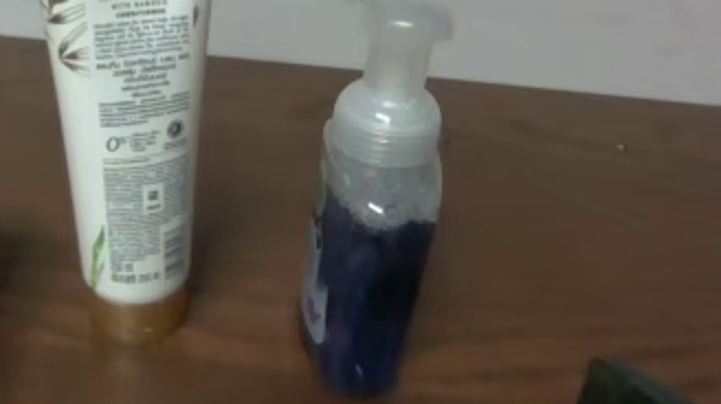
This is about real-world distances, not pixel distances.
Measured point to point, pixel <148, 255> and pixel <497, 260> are 209 millimeters apart.
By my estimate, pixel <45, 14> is 239 millimeters from the camera.
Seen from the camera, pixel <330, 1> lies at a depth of 583 millimeters.
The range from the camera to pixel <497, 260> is 426 millimeters.
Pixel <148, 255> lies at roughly 298 millimeters from the camera.
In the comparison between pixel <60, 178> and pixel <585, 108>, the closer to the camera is pixel <60, 178>.
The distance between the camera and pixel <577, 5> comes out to 596 millimeters.
